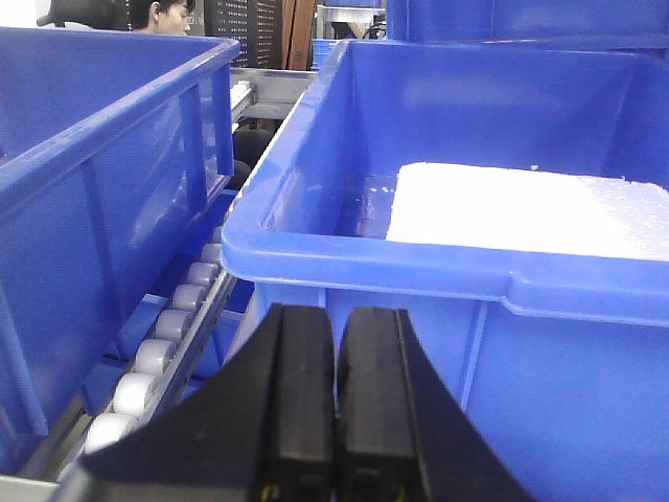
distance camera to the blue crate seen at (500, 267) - 19.5 centimeters
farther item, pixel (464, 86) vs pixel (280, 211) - pixel (464, 86)
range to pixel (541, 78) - 59.9 centimeters
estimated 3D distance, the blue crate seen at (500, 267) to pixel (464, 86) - 46.6 centimeters
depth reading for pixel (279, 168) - 27.3 centimeters
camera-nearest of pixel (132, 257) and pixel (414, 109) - pixel (132, 257)
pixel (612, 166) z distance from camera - 60.7 centimeters
